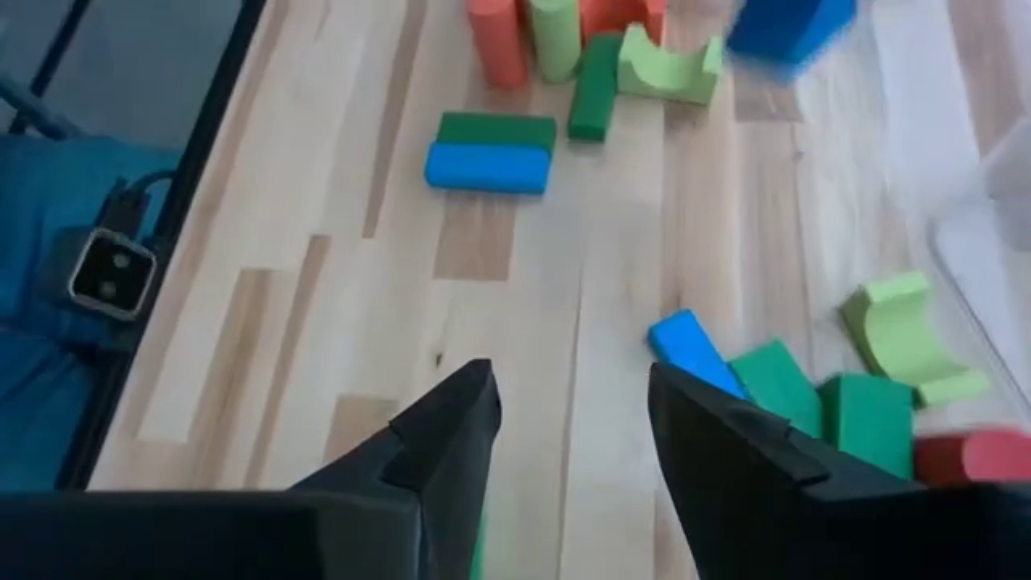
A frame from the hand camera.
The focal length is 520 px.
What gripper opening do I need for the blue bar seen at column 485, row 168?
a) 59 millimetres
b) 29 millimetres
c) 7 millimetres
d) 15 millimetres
b) 29 millimetres

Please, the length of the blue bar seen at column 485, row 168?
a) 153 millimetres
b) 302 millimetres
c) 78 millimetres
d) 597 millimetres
c) 78 millimetres

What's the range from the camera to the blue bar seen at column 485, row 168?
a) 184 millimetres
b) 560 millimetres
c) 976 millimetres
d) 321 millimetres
d) 321 millimetres

